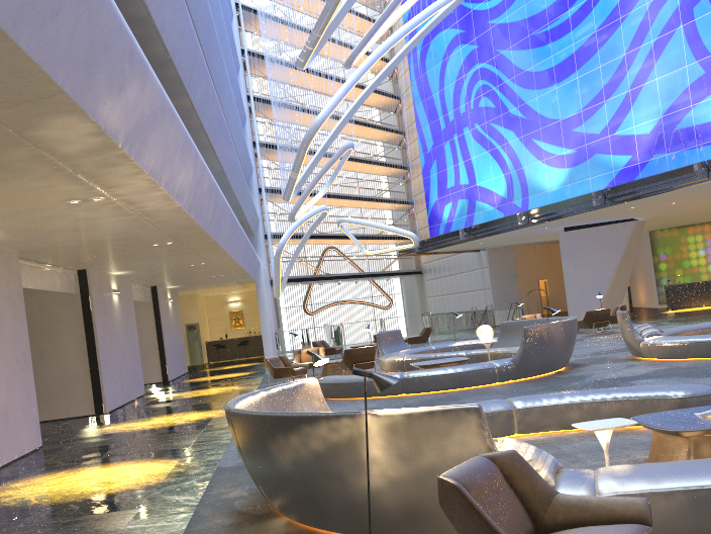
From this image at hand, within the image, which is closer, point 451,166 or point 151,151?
point 151,151

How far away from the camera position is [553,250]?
56.2 m

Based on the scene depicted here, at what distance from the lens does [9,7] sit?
4.94 metres

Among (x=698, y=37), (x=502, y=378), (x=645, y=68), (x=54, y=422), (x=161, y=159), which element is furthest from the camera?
(x=645, y=68)

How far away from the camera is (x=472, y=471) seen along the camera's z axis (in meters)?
4.78

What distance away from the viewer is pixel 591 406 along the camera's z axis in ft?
32.8

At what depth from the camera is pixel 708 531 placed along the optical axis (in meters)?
5.45

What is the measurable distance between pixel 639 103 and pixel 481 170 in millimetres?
11102

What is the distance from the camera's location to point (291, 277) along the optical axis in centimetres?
5133

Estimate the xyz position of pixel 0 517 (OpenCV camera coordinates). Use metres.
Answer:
(-3.70, 2.60, 9.03)

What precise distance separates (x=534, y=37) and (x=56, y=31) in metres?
33.5

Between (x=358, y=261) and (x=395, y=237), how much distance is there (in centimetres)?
602

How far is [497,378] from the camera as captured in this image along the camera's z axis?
16284 mm

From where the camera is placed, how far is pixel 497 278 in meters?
52.2

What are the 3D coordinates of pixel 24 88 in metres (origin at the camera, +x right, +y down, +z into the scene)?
(-2.26, -1.22, 6.08)

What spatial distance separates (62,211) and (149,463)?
3.53 meters

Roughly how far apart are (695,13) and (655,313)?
539 inches

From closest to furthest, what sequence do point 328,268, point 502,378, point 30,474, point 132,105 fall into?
point 132,105
point 30,474
point 502,378
point 328,268

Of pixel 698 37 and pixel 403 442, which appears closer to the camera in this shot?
pixel 403 442

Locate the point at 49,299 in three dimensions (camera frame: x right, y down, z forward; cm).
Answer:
(-717, 77, 2067)

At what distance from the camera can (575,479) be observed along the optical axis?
5761 mm

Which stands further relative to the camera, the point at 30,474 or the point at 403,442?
the point at 30,474

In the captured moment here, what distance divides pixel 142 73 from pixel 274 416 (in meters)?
3.63
